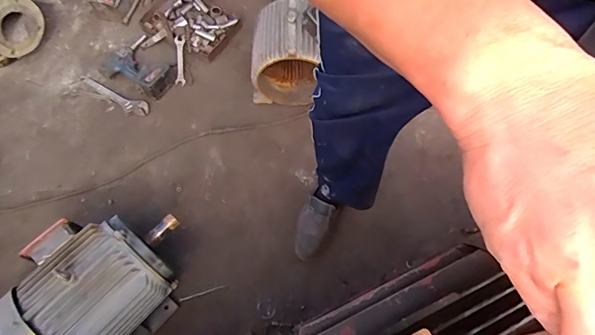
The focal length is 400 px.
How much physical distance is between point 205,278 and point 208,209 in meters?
0.194

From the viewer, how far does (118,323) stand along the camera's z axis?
86.0cm

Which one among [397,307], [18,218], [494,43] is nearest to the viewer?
[494,43]

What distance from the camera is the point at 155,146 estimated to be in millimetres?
1238

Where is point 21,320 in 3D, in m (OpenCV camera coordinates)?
(-0.539, 0.298, 0.790)

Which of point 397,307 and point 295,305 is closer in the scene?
point 397,307

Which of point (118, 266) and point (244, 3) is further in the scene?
point (244, 3)

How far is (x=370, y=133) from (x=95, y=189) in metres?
0.859

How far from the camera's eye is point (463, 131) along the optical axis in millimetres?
185

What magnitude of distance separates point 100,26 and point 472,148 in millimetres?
1605

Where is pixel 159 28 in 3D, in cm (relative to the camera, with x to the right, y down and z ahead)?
(-48.0, -48.4, 139.3)

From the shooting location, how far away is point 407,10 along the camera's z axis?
0.190 metres

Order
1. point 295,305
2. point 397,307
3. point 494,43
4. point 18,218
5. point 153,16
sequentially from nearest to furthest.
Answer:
point 494,43 → point 397,307 → point 295,305 → point 18,218 → point 153,16

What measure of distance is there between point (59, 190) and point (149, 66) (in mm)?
477

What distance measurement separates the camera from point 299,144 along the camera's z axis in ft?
4.222

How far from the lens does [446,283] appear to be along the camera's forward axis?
0.453 meters

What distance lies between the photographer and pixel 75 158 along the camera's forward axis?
126.4cm

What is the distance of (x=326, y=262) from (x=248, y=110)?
0.544m

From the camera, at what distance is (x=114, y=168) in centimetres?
122.4

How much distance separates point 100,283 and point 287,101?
2.496 ft

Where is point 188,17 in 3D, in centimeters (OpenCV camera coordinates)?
(-38.8, -53.4, 142.7)

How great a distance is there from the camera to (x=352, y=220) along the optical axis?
1.172 meters
